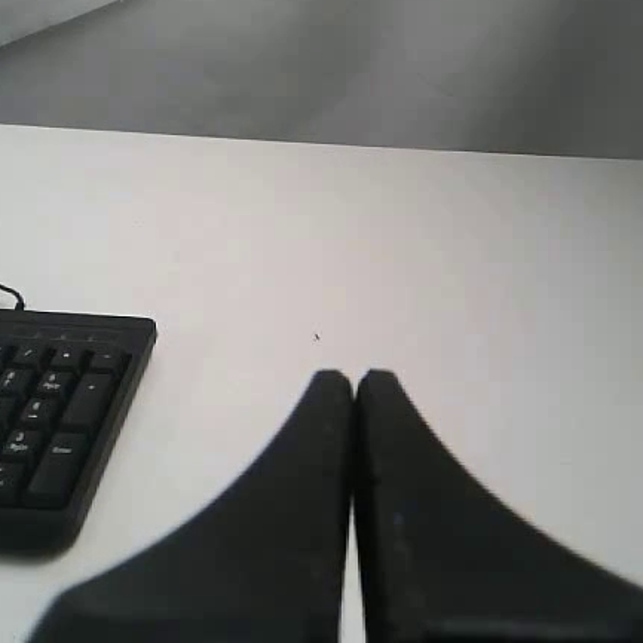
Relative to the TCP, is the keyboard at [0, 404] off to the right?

No.

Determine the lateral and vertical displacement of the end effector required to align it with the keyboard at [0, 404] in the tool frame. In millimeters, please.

Left 158 mm, down 109 mm.

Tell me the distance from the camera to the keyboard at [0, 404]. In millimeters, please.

About 340 mm.

